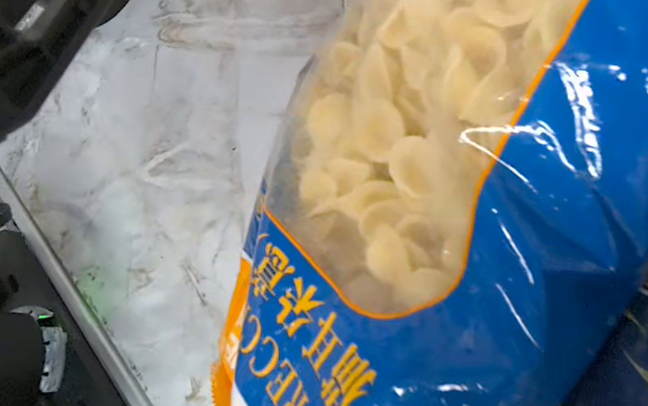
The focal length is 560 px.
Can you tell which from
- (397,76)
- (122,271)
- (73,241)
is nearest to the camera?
(397,76)

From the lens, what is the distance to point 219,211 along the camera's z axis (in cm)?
34.8

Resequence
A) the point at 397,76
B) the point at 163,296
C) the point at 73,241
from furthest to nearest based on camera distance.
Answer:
the point at 73,241 → the point at 163,296 → the point at 397,76

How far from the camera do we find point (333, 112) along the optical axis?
199 mm

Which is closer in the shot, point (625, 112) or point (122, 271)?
point (625, 112)

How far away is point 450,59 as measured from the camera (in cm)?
16.1

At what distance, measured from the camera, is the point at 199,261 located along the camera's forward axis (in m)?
0.349

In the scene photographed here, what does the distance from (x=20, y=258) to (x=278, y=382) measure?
30.8 centimetres

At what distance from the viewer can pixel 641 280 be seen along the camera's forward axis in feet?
0.467

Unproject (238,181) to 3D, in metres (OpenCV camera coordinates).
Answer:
(-0.047, -0.013, 0.345)

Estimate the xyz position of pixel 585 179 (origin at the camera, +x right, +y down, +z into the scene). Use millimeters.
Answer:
(66, -6, 131)

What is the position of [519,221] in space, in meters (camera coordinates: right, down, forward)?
(0.052, 0.004, 0.142)

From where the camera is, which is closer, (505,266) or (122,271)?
(505,266)

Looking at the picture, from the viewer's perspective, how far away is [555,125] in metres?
0.135

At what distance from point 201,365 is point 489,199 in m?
0.229

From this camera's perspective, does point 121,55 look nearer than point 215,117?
No

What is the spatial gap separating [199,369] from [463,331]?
21.6cm

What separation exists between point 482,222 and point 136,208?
0.287 metres

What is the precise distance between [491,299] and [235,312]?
0.340 feet

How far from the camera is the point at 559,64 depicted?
0.134m

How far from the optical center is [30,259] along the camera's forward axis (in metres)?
0.424

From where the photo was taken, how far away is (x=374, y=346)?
162 millimetres

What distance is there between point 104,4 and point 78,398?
0.890ft
